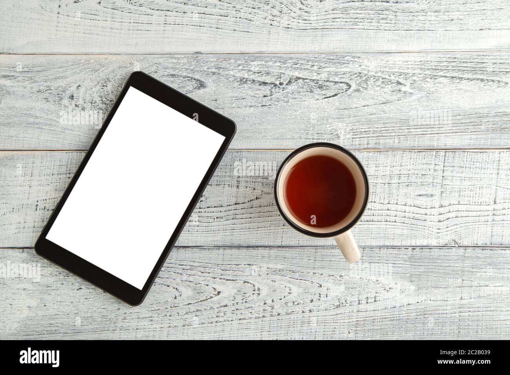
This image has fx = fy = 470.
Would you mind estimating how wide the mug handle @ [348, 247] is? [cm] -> 1.6 cm.
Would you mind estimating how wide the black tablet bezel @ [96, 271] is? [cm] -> 12.2 cm.
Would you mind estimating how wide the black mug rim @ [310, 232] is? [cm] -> 8.4 cm.
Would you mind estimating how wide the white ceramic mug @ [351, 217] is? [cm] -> 8.4 cm.
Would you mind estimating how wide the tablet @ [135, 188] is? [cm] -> 12.1 cm.
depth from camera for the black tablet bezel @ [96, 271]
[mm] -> 471 mm.
